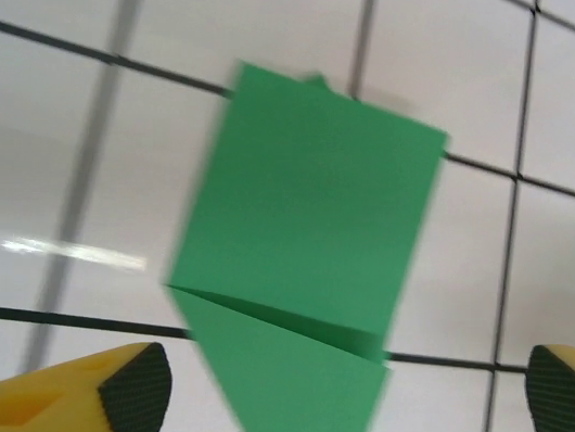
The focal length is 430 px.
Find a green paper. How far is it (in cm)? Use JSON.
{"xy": [302, 394], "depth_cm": 16.8}
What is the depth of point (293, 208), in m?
0.177
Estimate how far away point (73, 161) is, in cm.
16.0
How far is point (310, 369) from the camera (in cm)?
16.8
